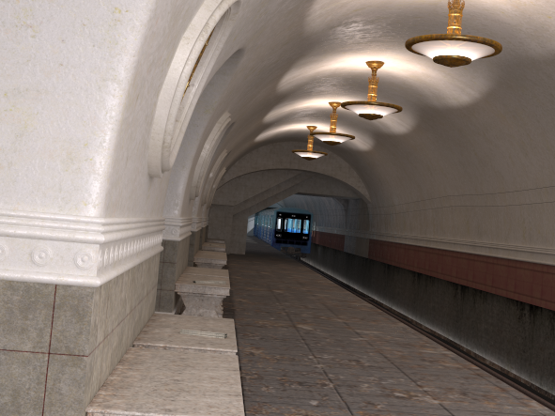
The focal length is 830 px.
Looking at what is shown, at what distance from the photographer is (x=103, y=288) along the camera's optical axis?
11.2 feet

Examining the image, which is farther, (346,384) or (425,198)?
(425,198)

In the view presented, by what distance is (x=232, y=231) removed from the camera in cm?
3016

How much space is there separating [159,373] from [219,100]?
16.9 ft

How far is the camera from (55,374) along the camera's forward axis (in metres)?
3.14

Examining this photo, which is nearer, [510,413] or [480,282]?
[510,413]

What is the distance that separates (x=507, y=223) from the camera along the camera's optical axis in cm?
1493

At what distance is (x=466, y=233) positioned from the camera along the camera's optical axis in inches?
689

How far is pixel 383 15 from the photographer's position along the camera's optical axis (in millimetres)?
10311

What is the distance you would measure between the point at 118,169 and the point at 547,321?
436 inches

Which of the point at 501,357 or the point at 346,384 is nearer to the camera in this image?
the point at 346,384

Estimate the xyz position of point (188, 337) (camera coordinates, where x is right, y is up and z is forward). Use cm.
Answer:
(-56, -81, 526)

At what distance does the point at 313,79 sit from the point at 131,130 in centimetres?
1140

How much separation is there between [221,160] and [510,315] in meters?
6.16

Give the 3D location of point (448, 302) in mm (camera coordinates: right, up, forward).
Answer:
(3847, -2127, 18853)

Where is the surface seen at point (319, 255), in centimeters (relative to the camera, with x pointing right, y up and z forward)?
(220, -248, 4356)

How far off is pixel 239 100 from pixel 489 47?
13.1 ft

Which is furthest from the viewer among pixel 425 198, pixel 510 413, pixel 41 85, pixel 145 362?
pixel 425 198

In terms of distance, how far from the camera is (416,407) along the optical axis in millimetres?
6228

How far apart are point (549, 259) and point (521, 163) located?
5.39ft

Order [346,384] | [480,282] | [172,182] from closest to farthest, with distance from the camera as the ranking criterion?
1. [346,384]
2. [172,182]
3. [480,282]

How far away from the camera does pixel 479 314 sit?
16600mm

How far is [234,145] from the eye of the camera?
18827mm
